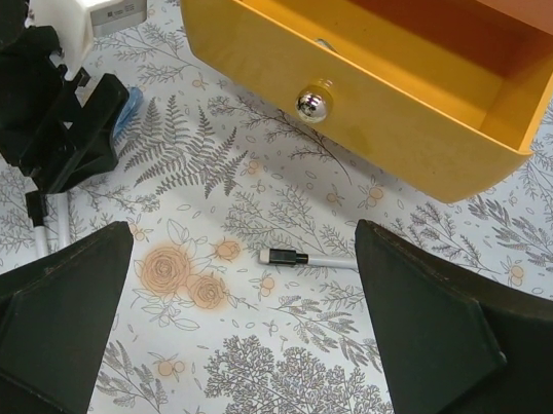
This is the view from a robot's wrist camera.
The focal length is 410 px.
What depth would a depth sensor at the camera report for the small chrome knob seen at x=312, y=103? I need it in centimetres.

The camera is 24.4 centimeters from the small chrome knob seen at x=312, y=103.

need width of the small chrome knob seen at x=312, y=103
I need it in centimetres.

Looks like 2.0 centimeters.

